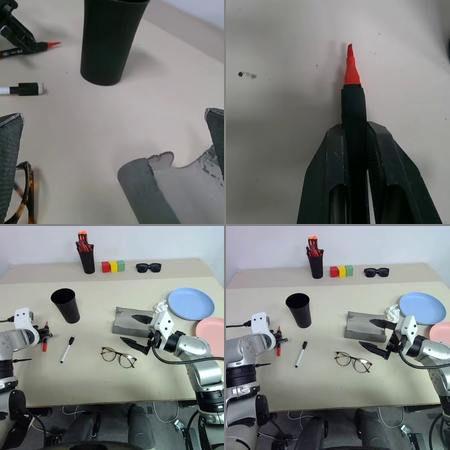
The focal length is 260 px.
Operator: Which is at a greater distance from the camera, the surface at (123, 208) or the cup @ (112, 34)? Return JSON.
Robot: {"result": "cup @ (112, 34)"}
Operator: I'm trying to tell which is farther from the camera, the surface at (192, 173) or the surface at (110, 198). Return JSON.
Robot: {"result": "surface at (192, 173)"}
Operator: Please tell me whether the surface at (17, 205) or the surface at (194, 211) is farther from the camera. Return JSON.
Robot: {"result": "surface at (194, 211)"}
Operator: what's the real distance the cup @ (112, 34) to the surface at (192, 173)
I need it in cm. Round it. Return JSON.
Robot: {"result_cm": 17}
